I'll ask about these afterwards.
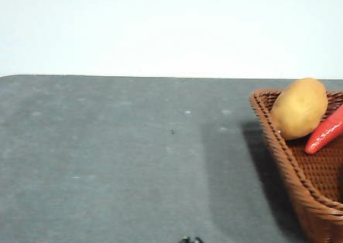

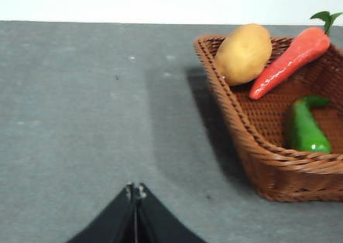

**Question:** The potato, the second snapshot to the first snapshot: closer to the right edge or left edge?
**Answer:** right edge

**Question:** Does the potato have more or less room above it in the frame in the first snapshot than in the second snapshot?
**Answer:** more

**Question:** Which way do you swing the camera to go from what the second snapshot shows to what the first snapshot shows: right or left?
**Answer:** left

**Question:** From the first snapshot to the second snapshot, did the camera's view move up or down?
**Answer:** down

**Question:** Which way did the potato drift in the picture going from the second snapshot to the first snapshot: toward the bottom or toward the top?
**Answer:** toward the bottom

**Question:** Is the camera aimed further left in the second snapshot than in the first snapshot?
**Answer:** no

